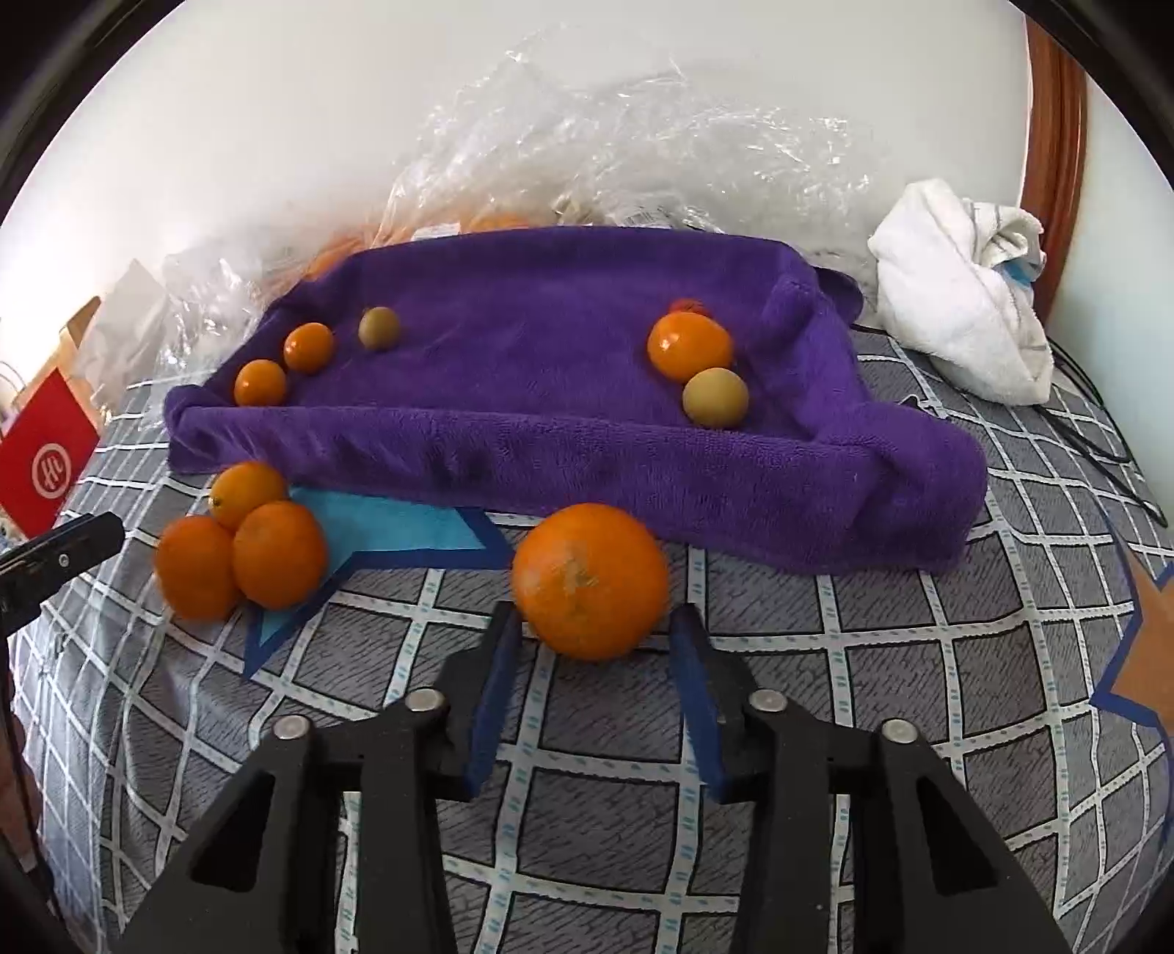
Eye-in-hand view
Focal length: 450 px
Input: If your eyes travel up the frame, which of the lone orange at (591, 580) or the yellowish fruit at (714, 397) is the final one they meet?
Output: The yellowish fruit
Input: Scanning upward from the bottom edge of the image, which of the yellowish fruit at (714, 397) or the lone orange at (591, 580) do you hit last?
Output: The yellowish fruit
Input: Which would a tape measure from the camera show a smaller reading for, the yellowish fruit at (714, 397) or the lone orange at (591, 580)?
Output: The lone orange
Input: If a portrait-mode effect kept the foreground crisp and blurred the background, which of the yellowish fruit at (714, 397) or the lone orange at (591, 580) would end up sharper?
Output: The lone orange
